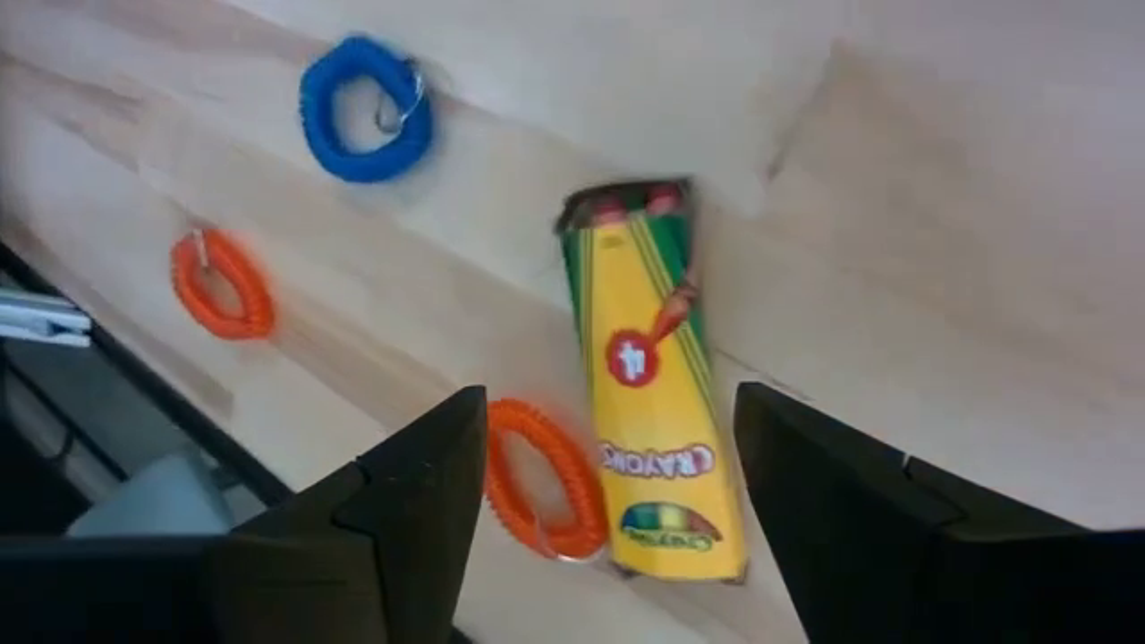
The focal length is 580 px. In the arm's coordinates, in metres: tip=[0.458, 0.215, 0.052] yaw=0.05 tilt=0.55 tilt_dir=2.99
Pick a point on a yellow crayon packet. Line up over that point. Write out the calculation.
Yellow crayon packet: at (648, 446)
Where the gripper would land: (695, 359)
Error right in the picture: about -0.010 m
Error up in the picture: about -0.024 m
Picture right, in the arm's axes = (cos(yaw), sin(yaw)) = (cos(0.05), sin(0.05)) = (0.999, 0.050)
Picture up, in the arm's axes = (-sin(yaw), cos(yaw)) = (-0.050, 0.999)
Move = error right * picture right + error up * picture up = -0.010 * (0.999, 0.050) + (-0.024) * (-0.050, 0.999) = (-0.009, -0.024) m
Goal = tip + move = (0.458, 0.215) + (-0.009, -0.024) = (0.449, 0.191) m
Length of the move = sqrt((-0.009)^2 + (-0.024)^2) = 0.026 m
Lined up already (within 0.02 m)? 0.026 >= 0.02, so no
